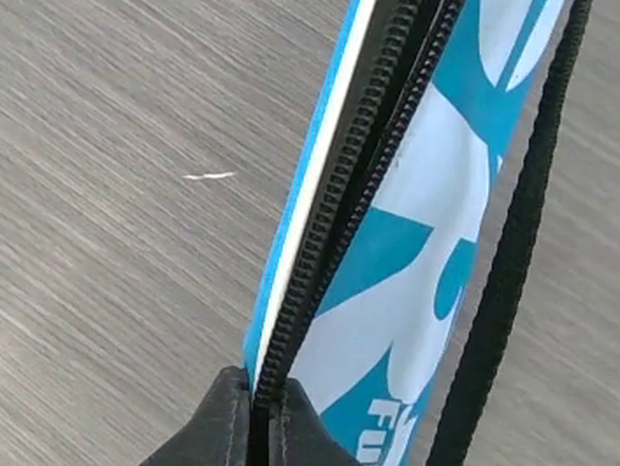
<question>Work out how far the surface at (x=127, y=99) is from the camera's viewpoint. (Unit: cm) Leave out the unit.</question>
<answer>34.3</answer>
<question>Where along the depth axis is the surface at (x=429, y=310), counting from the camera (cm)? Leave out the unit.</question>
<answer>17.1</answer>
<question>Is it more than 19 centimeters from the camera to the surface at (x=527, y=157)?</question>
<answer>Yes.</answer>
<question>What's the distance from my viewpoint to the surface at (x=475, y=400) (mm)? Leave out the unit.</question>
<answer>298</answer>
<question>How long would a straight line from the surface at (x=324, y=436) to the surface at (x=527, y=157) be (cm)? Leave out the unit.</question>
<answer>25.4</answer>
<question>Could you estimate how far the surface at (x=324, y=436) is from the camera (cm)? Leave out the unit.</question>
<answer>10.2</answer>
